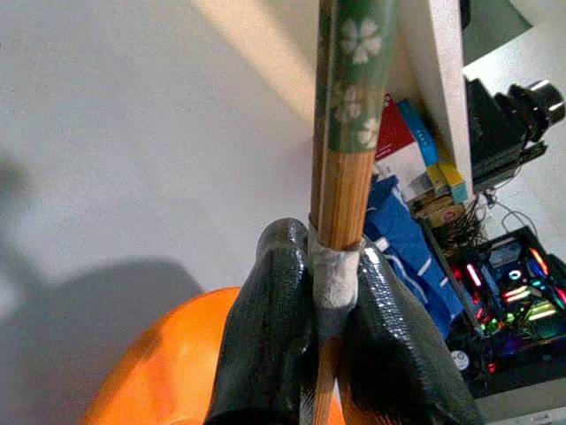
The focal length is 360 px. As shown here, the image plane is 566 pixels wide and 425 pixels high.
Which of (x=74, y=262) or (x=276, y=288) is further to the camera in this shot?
(x=74, y=262)

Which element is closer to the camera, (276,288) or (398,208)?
(276,288)

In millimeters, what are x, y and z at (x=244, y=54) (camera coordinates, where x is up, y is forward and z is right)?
(300, 704, -76)

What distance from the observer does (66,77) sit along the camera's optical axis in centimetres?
25.6

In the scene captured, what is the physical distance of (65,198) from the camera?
0.680 ft

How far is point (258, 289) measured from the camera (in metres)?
0.07

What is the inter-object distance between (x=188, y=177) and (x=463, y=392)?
30.3cm

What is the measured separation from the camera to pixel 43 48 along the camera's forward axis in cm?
25.0

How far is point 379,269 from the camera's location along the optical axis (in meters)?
0.07

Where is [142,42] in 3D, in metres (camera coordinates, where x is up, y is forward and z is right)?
(0.176, 0.382, -0.150)

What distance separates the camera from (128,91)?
12.35 inches

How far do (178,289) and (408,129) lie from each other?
0.77 m

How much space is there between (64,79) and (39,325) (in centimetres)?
17.5

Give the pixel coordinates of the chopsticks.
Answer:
(346, 168)

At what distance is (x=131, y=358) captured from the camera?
15.0 centimetres

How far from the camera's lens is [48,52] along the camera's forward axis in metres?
0.25

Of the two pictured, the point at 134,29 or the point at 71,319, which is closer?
the point at 71,319
